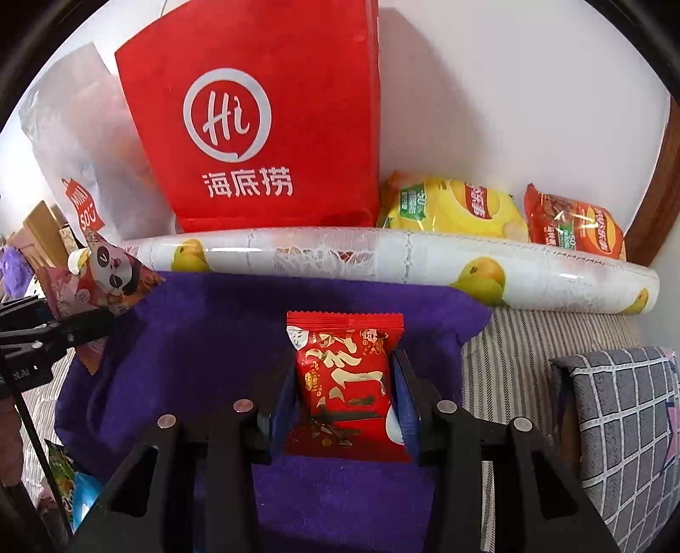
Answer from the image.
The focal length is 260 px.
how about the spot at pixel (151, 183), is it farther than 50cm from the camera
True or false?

false

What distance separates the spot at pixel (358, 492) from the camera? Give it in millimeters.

125mm

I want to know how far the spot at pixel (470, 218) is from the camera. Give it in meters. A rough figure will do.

0.23m

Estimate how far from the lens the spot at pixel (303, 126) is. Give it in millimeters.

160mm

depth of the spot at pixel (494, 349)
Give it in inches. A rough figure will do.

7in

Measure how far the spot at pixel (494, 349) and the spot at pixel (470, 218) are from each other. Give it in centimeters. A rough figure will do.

13cm

